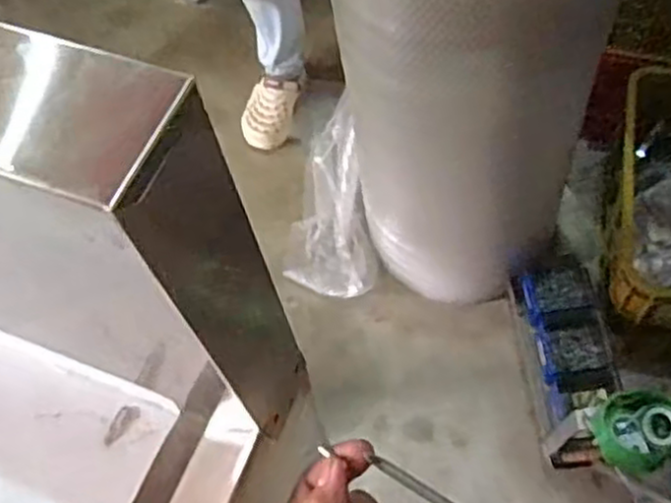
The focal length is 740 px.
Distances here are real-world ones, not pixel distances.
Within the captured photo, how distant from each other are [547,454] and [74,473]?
116.4cm

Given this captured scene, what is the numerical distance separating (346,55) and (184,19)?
3.860 ft

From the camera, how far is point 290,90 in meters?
1.87

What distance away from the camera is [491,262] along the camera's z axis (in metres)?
1.51

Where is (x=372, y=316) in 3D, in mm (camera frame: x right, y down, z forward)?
(89, 136, 1682)

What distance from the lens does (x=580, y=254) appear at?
63.38 inches

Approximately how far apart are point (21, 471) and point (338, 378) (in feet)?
4.08

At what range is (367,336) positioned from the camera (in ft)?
5.52

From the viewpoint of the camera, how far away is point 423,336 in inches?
64.65

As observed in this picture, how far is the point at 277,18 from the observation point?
1.73m

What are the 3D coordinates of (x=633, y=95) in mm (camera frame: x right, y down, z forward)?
(622, -327, 1471)

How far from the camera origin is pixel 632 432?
44.25 inches

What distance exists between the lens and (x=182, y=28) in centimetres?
211.9

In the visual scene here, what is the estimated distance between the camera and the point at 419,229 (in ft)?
4.73

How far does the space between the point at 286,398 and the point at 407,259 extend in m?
1.10

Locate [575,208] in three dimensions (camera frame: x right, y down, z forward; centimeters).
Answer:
(59.6, -11.4, 178.9)
